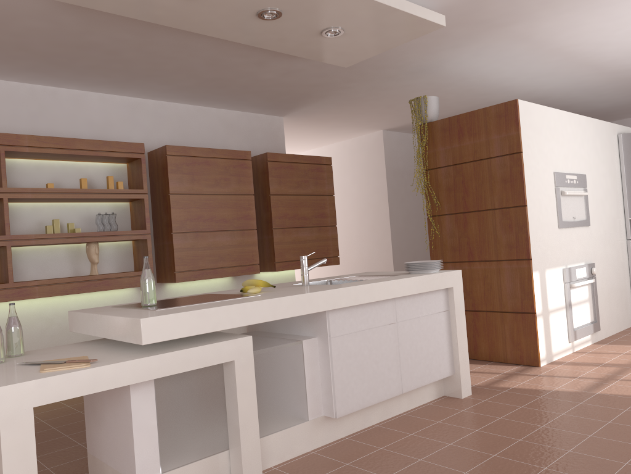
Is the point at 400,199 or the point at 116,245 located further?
the point at 400,199

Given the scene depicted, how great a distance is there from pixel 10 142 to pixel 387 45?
9.10 ft

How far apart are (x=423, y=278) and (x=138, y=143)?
2717 mm

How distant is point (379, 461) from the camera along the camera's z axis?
2.54 meters

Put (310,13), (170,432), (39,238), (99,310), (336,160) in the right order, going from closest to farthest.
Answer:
(170,432) → (99,310) → (310,13) → (39,238) → (336,160)

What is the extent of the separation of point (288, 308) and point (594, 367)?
260cm

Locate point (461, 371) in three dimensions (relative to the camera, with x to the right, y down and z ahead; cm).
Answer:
(92, 84, 343)

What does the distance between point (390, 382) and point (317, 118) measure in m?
4.00

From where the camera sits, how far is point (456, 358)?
11.3 feet

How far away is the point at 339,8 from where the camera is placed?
311 centimetres

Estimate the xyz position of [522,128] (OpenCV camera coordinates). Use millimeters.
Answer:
(1552, -812, 4103)

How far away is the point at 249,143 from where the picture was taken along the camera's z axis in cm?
581

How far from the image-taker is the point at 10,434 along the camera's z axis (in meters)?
1.78

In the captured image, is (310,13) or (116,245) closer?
(310,13)

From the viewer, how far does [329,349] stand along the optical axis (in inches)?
109

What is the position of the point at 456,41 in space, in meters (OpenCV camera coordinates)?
(1.08, -1.49, 4.19)

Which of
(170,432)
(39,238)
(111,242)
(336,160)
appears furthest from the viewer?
(336,160)

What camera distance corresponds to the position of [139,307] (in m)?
2.52

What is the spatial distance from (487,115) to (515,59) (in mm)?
852

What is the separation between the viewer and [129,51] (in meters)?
3.88

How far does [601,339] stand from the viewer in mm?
4841

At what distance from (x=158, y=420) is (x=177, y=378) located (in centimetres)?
18

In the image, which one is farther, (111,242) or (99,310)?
(111,242)
